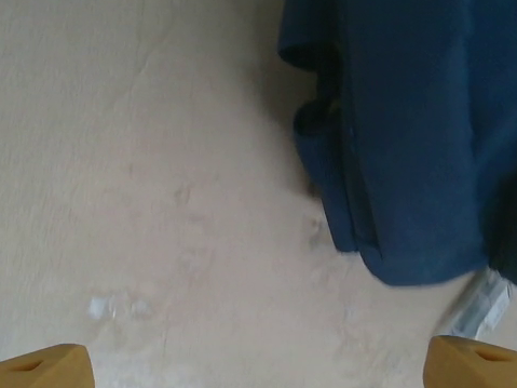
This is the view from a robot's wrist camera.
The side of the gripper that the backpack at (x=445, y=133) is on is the right.
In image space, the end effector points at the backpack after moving up.
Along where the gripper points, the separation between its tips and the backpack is 0.057m.
